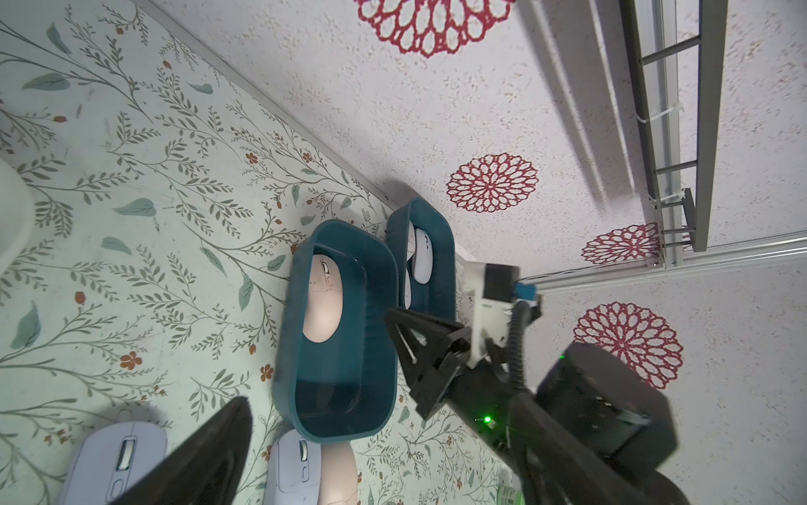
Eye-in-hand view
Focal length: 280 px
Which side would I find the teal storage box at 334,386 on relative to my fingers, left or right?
left
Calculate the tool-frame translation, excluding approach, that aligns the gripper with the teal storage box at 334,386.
6.9 centimetres to the left, 25.0 centimetres down
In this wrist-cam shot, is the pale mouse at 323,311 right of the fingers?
no
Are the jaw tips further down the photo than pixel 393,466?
no
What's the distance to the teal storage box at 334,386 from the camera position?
about 39.6 centimetres
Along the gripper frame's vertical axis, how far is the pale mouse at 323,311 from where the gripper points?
13.9 centimetres down
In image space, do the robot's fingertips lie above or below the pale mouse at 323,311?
below
